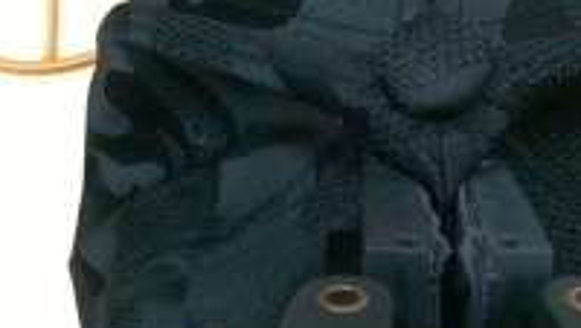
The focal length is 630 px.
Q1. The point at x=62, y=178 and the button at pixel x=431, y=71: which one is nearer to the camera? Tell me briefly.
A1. Going with the button at pixel x=431, y=71.

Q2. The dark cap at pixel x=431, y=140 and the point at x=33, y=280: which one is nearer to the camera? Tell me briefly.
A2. Going with the dark cap at pixel x=431, y=140.

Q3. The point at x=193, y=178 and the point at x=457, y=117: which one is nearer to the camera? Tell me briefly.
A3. Going with the point at x=457, y=117.

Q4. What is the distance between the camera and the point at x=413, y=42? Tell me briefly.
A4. 0.094 m from the camera.

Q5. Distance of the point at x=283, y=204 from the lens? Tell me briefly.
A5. The camera is 0.105 m from the point at x=283, y=204.

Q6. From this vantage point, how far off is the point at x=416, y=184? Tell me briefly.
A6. I'd estimate 0.092 m.

